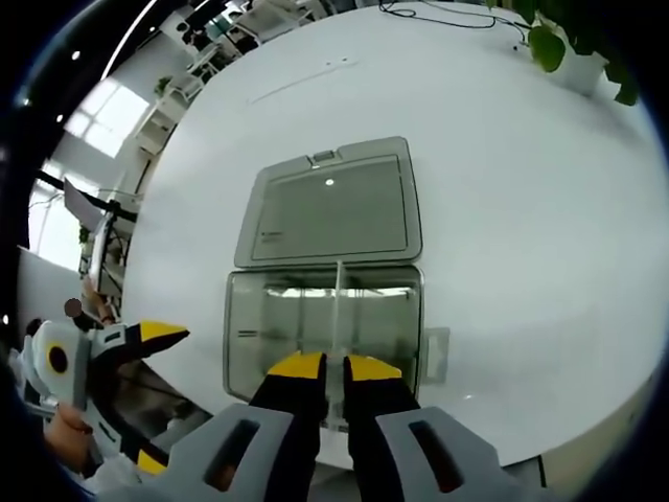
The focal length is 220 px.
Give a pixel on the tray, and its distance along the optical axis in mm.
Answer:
(252, 336), 198 mm

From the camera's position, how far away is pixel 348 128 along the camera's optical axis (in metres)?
0.238

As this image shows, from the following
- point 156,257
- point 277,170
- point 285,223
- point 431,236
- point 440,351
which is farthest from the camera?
point 156,257

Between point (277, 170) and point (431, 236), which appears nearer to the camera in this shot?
point (431, 236)

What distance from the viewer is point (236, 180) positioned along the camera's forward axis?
11.54 inches

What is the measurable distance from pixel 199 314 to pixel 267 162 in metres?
0.230

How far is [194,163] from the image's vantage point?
0.385 m

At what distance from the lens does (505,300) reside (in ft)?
0.443

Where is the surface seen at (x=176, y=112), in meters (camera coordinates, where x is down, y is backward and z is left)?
(-2.238, -2.219, 2.482)

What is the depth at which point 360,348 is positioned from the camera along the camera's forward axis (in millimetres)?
169

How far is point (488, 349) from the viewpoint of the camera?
0.131 m

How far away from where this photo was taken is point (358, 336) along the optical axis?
173 millimetres

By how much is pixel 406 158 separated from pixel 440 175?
44mm

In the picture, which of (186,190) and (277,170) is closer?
(277,170)

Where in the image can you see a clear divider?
[337, 315]

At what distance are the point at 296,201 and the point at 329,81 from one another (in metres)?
0.256

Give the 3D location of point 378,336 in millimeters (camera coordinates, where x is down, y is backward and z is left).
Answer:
(64, -167, -35)

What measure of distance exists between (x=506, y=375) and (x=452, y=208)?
151 millimetres

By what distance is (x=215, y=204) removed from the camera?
11.78 inches
